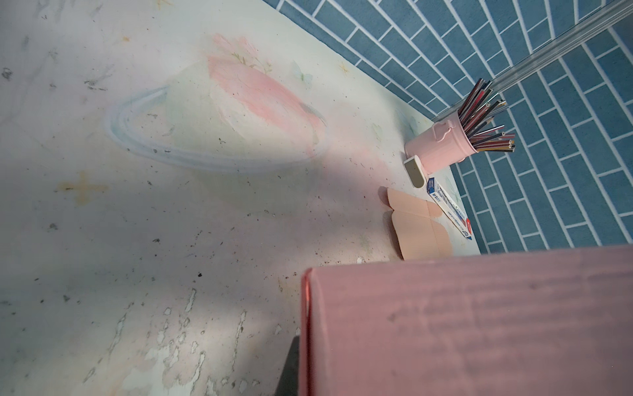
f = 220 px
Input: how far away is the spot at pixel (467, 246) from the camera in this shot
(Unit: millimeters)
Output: Roughly 592 mm
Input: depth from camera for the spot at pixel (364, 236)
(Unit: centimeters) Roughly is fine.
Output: Roughly 34 cm
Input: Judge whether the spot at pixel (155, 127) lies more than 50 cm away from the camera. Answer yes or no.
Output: No
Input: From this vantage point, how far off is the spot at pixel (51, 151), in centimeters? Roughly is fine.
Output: Roughly 15 cm
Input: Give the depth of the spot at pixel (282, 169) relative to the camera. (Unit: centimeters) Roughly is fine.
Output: Roughly 28 cm
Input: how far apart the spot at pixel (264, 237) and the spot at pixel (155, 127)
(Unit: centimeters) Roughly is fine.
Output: Roughly 14 cm
